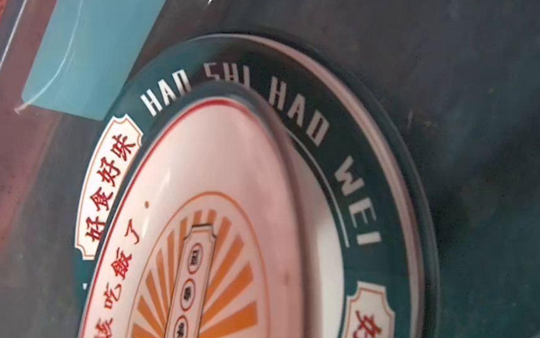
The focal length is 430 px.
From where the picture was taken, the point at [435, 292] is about 14.0 cm away.
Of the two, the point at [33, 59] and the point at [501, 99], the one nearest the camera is the point at [501, 99].
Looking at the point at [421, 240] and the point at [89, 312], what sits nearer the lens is the point at [421, 240].
